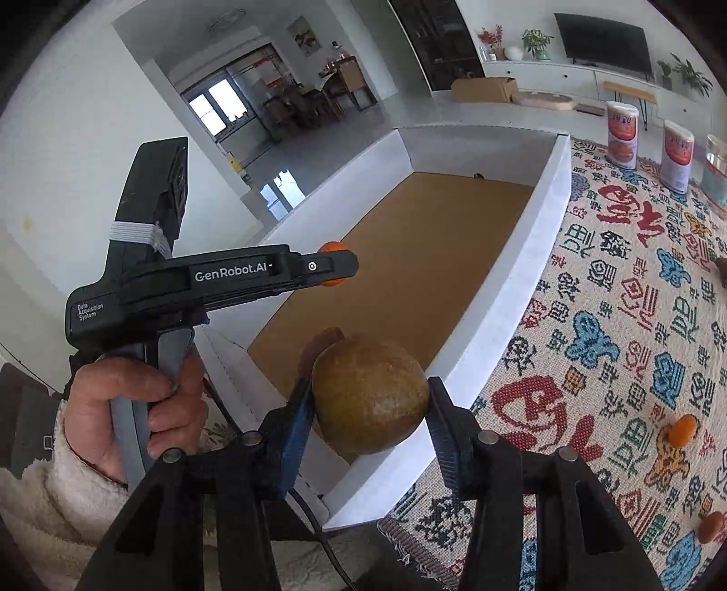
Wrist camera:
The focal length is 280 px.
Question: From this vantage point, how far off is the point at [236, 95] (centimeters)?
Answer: 358.6

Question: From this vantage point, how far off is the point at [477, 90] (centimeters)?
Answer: 191.5

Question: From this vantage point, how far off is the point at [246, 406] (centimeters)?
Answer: 20.3

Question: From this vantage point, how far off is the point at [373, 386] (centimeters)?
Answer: 10.0

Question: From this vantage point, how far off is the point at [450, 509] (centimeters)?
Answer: 17.9

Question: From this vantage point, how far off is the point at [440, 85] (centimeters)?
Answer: 240.0

